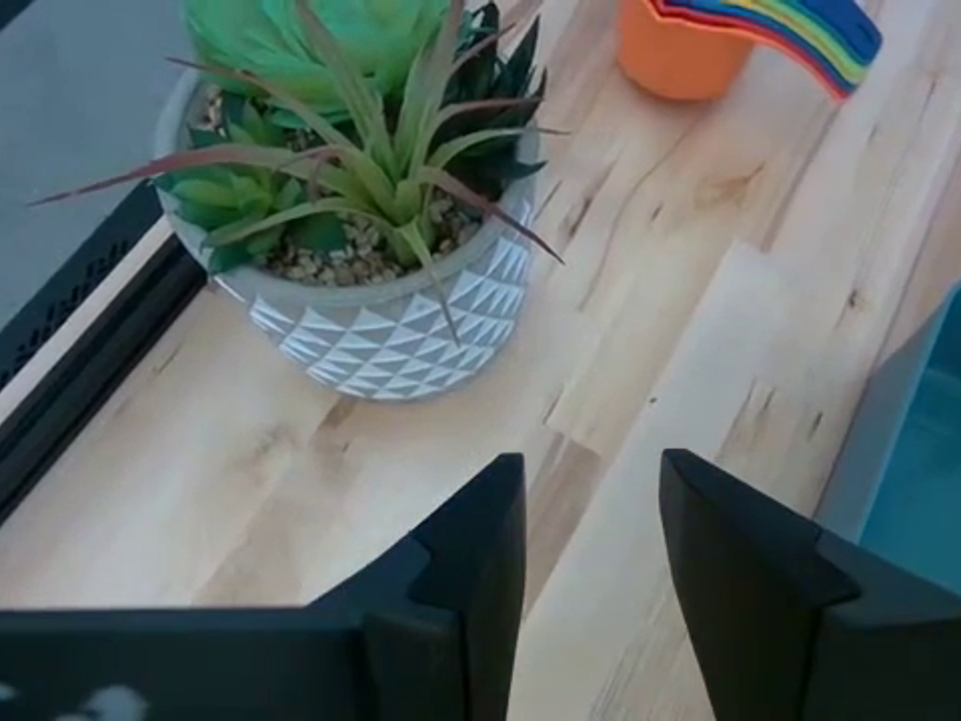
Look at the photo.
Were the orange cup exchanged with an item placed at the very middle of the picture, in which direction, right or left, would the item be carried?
right
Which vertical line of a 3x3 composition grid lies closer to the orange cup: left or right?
right
